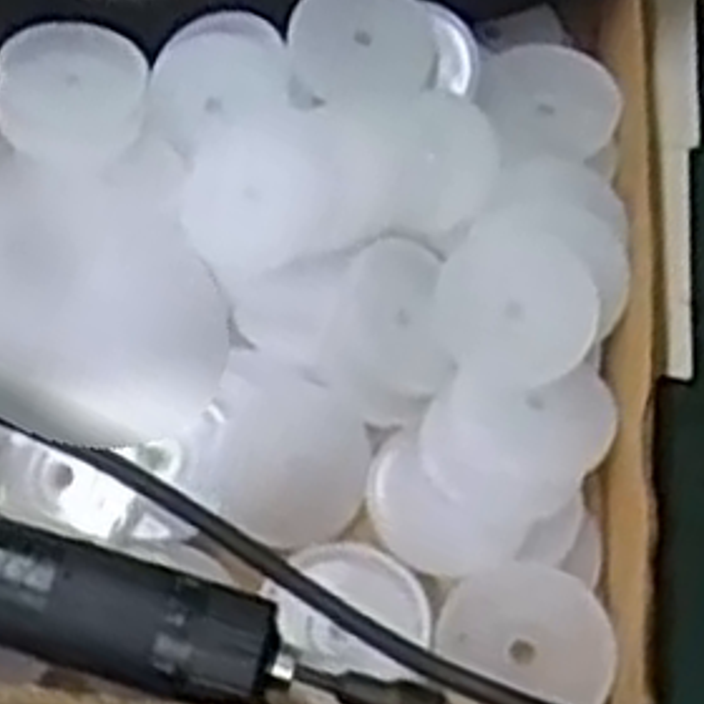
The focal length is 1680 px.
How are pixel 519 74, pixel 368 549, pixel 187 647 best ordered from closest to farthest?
1. pixel 187 647
2. pixel 368 549
3. pixel 519 74

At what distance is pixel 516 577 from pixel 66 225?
178 millimetres

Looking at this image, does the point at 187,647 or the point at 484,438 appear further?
the point at 484,438

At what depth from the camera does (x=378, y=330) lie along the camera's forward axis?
53.2cm

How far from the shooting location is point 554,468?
20.51 inches

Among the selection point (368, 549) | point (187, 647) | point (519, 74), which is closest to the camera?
point (187, 647)

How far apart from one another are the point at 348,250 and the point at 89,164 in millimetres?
90

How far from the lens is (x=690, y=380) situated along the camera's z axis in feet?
1.816

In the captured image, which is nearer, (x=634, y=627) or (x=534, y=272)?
(x=634, y=627)

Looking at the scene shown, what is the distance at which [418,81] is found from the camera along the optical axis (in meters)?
0.559

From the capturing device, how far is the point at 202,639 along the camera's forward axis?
1.542 ft

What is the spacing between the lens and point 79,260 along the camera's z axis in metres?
0.530

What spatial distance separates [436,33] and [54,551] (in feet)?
0.723

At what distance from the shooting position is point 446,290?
0.536 meters

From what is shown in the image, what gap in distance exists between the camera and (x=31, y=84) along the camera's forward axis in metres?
0.556

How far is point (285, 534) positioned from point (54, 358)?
90 millimetres

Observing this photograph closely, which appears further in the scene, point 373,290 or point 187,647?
point 373,290

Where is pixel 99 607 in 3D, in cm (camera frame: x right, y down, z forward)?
(-7.0, 7.1, 47.0)

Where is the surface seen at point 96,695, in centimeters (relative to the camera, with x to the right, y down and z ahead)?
(-7.0, 9.4, 46.8)

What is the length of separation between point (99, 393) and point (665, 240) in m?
0.195

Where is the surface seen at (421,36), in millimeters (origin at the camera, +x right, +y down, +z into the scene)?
(24, -107, 567)

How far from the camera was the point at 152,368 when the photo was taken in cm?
52.3

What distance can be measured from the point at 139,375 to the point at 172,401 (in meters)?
0.013
